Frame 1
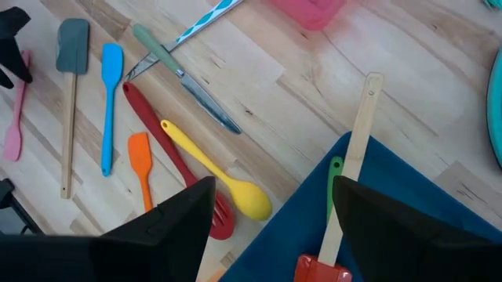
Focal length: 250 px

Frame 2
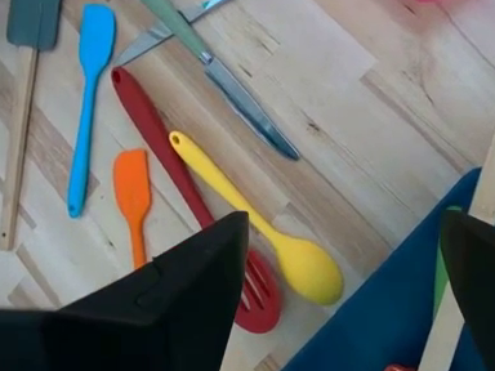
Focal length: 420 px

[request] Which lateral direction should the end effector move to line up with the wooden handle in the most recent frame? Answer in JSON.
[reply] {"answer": "left"}
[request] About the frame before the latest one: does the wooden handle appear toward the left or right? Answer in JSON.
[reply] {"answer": "left"}
